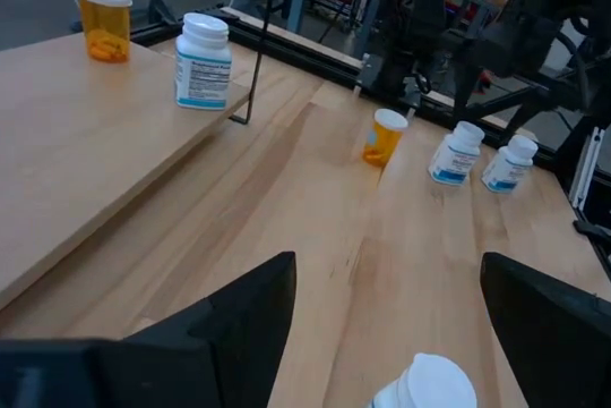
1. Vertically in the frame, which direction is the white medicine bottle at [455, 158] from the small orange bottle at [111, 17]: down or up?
down
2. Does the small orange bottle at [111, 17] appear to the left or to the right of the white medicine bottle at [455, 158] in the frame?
left
